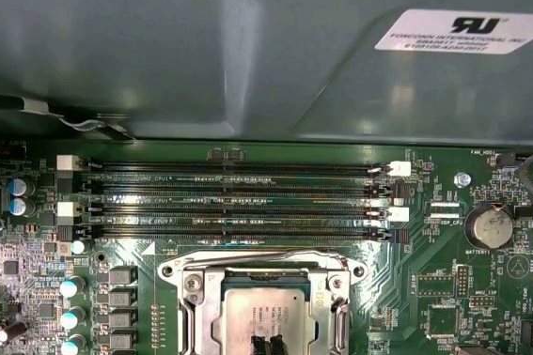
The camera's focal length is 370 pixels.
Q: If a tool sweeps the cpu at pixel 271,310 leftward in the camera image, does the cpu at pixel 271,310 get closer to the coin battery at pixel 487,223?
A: No.
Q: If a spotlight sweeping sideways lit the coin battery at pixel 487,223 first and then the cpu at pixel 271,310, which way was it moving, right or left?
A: Left.
